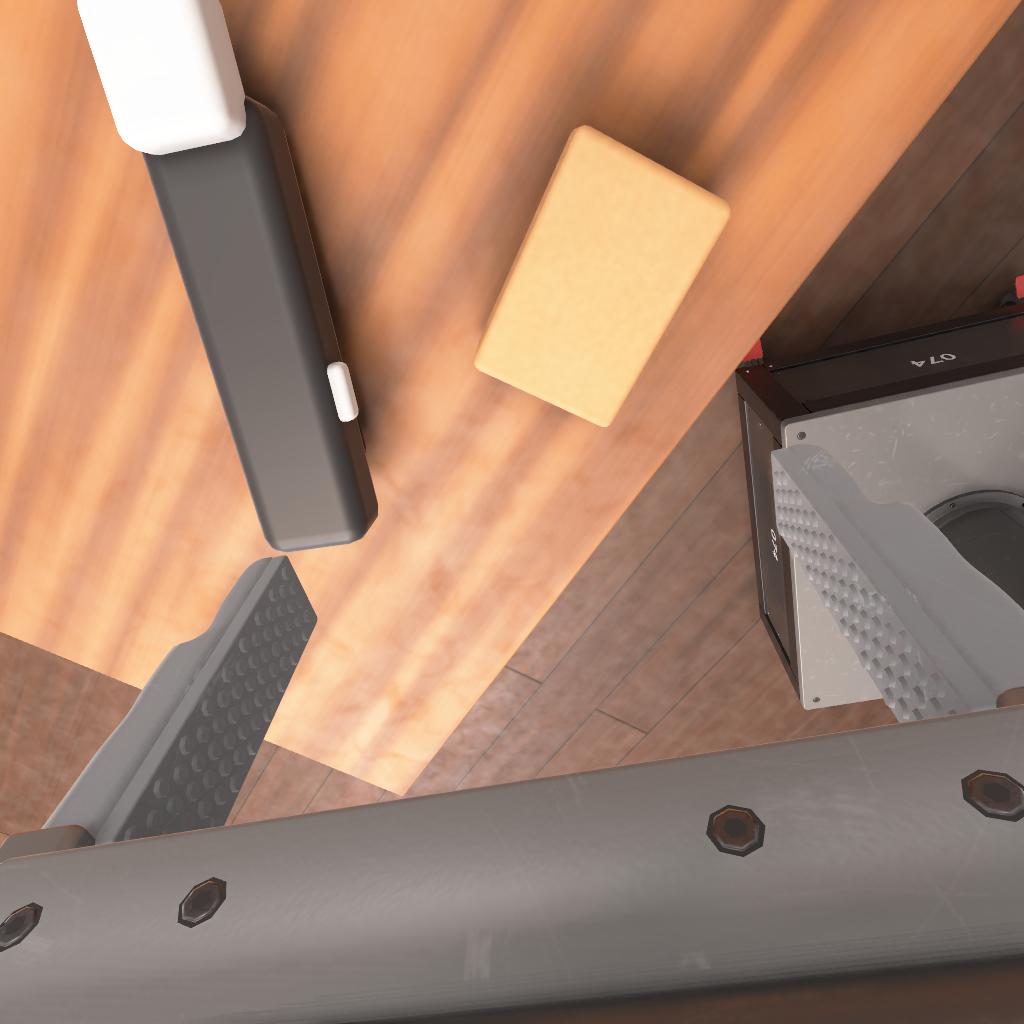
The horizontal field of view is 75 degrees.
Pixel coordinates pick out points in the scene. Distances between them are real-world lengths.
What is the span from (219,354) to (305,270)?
0.194ft

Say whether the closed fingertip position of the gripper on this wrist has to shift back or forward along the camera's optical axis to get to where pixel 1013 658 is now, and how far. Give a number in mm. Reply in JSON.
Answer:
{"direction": "back", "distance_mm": 74}

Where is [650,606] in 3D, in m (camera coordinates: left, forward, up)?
(-0.278, 1.351, -0.190)

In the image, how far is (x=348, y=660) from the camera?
0.501 meters

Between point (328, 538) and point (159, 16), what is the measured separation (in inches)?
9.24

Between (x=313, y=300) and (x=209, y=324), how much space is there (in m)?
0.051

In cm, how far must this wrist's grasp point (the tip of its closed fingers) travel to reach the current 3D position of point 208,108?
24.6

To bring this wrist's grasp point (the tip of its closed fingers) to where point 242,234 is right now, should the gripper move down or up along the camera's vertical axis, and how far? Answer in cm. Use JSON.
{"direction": "up", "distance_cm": 13.5}

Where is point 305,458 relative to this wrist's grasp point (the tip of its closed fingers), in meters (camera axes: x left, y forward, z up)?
(0.110, 0.192, 0.034)

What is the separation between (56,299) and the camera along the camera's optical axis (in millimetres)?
380

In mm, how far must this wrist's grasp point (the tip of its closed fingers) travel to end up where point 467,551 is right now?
300

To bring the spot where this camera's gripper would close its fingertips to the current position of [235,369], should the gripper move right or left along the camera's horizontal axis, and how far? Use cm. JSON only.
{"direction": "left", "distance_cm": 14.0}

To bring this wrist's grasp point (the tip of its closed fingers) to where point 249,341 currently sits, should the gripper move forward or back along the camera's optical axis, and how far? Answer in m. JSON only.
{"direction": "forward", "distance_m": 0.173}

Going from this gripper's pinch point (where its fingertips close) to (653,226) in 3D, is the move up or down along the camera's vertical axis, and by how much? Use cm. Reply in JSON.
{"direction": "up", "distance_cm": 13.7}

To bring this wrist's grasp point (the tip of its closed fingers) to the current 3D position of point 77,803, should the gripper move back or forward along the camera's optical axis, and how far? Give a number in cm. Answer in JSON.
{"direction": "back", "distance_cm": 5.5}

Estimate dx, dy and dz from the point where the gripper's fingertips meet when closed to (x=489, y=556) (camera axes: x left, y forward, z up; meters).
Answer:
(0.018, 0.298, -0.023)

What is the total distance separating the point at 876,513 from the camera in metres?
0.111

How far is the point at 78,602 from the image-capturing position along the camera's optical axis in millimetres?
483

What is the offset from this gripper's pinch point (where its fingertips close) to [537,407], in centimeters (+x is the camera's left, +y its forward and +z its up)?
(-1.2, 24.7, 6.9)

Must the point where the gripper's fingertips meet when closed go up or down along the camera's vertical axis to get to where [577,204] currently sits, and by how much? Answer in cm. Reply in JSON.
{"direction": "up", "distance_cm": 14.5}
